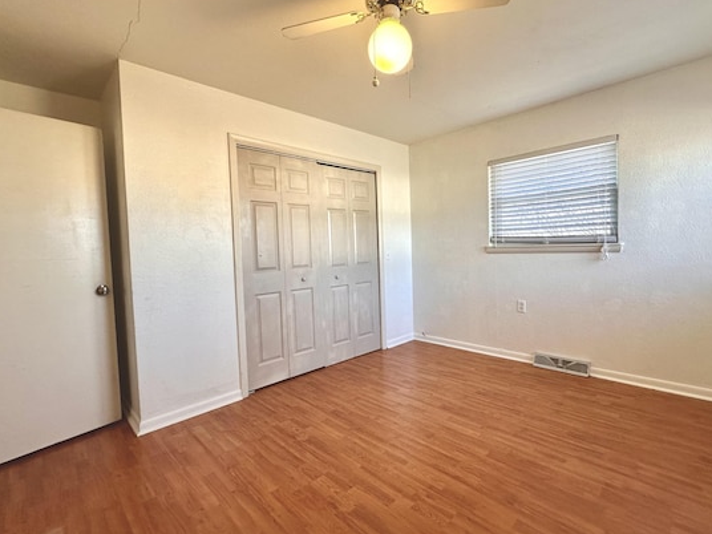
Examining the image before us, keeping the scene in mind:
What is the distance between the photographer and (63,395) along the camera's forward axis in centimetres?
216

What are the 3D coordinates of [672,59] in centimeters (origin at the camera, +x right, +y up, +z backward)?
(222, 145, -216)

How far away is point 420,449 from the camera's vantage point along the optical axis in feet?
6.27

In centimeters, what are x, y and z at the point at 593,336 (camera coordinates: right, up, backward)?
(207, -60, -276)

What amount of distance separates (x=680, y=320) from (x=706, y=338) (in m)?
0.17

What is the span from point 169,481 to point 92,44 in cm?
250

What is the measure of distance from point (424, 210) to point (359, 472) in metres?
2.93

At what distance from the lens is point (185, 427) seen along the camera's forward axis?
2.31 m

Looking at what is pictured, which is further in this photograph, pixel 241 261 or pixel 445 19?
pixel 241 261

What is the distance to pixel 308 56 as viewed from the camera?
2078 millimetres

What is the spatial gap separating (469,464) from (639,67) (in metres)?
2.95

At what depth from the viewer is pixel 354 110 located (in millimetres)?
2959

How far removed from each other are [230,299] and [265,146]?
1302 millimetres

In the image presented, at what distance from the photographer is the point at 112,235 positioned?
97.6 inches

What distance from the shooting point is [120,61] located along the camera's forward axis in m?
2.12

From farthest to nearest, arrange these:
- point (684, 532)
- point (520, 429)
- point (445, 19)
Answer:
point (520, 429) → point (445, 19) → point (684, 532)

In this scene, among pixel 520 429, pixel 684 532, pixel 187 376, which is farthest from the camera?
pixel 187 376

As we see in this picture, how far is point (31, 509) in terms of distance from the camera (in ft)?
5.38

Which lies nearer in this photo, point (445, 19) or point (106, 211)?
point (445, 19)

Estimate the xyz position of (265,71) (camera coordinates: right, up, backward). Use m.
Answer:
(-0.62, 1.36, -2.26)

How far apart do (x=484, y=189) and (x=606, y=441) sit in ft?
7.81

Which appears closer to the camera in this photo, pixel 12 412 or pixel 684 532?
pixel 684 532

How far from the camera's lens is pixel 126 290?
229 cm
